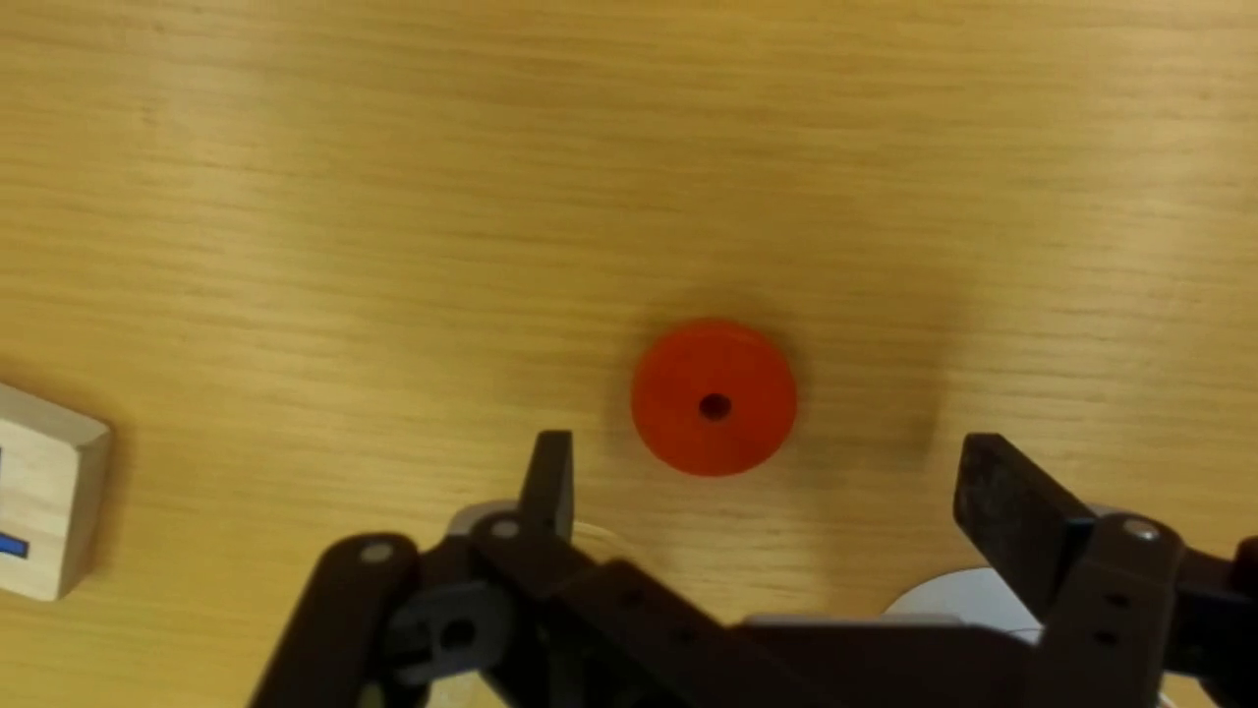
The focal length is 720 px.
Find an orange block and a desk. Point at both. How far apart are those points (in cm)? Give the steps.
Orange block: pixel (714, 373), depth ~ 15.8 cm
Desk: pixel (344, 198), depth ~ 15.7 cm
Gap across the image ~ 8.9 cm
Depth gap = 15.8 - 15.7 = 0.1 cm
Straight-line distance = sqrt(gap across the image**2 + depth gap**2) = sqrt(8.9**2 + 0.1**2) = 8.9 cm
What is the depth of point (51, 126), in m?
0.154
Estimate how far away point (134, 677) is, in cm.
21.8
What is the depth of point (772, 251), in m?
0.156
